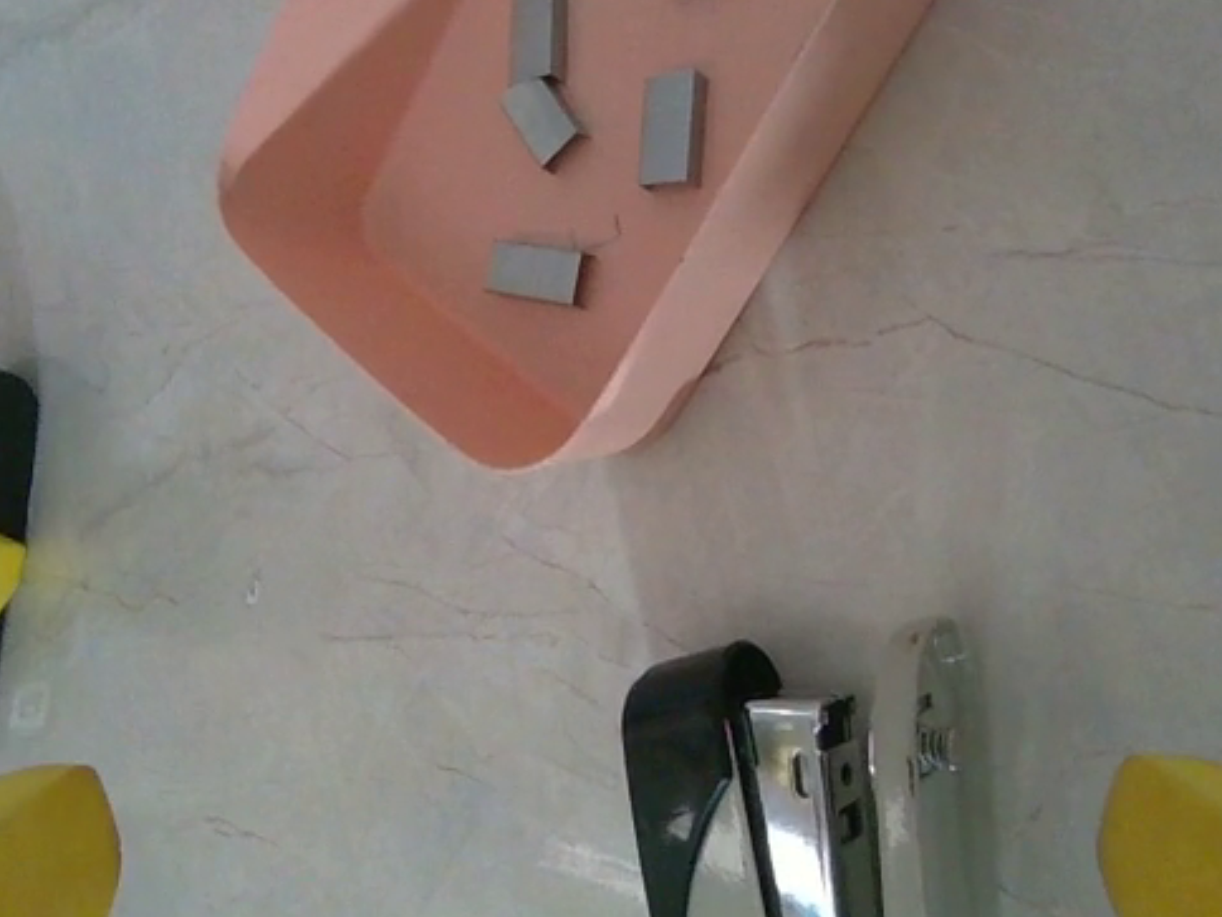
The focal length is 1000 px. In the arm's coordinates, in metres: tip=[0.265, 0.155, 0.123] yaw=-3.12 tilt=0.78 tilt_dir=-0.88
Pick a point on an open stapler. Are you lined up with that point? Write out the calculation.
Open stapler: at (824, 842)
Spot straight below the gripper: (858, 706)
Error right in the image ≈ -0.011 m
Error up in the image ≈ -0.025 m
Image right, in the arm's axes = (cos(yaw), sin(yaw)) = (cos(-3.12), sin(-3.12)) = (-1.000, -0.022)
Image up, in the arm's axes = (-sin(yaw), cos(yaw)) = (0.022, -1.000)
Move = error right × image right + error up × image up = -0.011 × (-1.000, -0.022) + (-0.025) × (0.022, -1.000) = (0.010, 0.025) m
New position = tip + move = (0.265, 0.155) + (0.010, 0.025) = (0.275, 0.180) m
Distance to move = √(0.010² + 0.025²) = 0.027 m
Lined up (within 0.02 m)? 0.027 ≥ 0.02, so no
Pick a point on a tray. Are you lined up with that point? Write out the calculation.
Tray: at (334, 109)
Spot straight below the gripper: (858, 706)
Error right in the image ≈ -0.132 m
Error up in the image ≈ 0.140 m
Image right, in the arm's axes = (cos(yaw), sin(yaw)) = (cos(-3.12), sin(-3.12)) = (-1.000, -0.022)
Image up, in the arm's axes = (-sin(yaw), cos(yaw)) = (0.022, -1.000)
Move = error right × image right + error up × image up = -0.132 × (-1.000, -0.022) + 0.140 × (0.022, -1.000) = (0.135, -0.137) m
New position = tip + move = (0.265, 0.155) + (0.135, -0.137) = (0.400, 0.018) m
Distance to move = √(0.135² + (-0.137)²) = 0.192 m
Lined up (within 0.02 m)? 0.192 ≥ 0.02, so no
